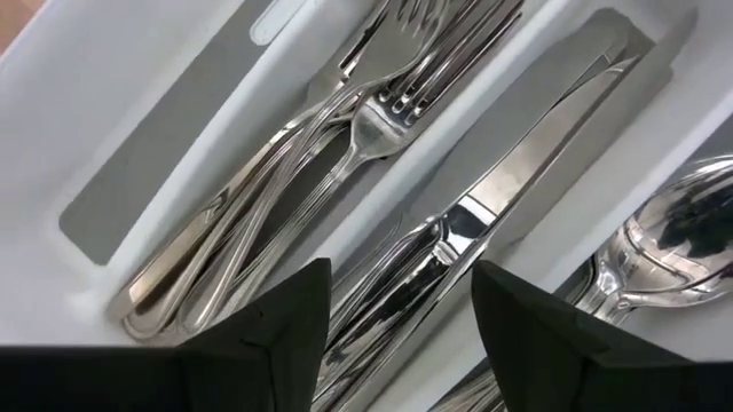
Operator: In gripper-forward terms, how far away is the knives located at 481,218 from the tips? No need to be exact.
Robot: 4 cm
